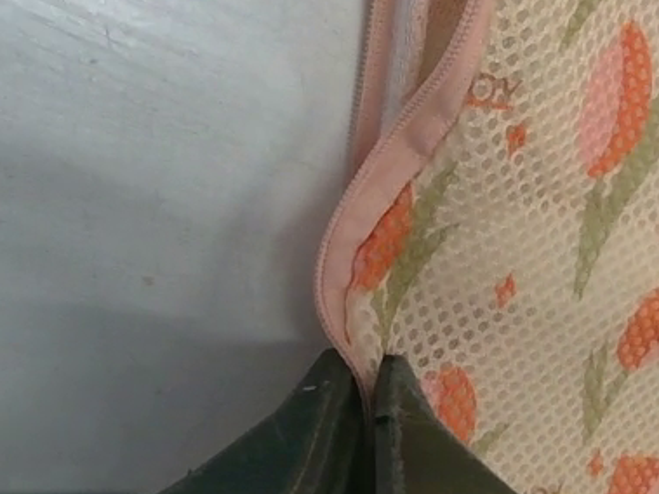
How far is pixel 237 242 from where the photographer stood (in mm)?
143

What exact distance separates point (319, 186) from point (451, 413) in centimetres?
5.4

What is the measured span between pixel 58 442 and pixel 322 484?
71mm

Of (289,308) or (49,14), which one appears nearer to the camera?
(49,14)

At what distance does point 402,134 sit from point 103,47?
0.051 metres

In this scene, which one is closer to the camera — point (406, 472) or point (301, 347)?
point (406, 472)

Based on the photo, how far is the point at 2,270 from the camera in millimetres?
126

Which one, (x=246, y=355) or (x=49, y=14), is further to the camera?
(x=246, y=355)

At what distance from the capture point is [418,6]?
0.134m

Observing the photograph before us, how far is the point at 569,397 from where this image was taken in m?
0.164

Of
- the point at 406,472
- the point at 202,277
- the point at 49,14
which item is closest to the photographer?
the point at 406,472

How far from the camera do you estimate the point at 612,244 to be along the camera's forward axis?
15.7 centimetres

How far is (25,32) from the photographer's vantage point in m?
0.120

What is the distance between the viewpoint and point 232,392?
0.490 feet

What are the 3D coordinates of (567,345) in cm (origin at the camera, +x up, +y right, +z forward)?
(-2.1, 5.2, 16.0)

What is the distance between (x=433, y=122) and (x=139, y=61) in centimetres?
5.0

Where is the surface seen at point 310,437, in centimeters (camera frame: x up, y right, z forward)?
(-2.5, -0.2, 9.7)

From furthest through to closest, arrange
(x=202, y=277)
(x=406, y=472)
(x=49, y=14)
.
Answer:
(x=202, y=277) → (x=49, y=14) → (x=406, y=472)

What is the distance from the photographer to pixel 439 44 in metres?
0.135

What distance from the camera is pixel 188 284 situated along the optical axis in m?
0.141

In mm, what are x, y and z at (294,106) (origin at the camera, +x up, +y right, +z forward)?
(26, -6, 141)

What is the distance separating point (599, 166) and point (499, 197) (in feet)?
0.079

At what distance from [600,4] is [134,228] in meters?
0.096
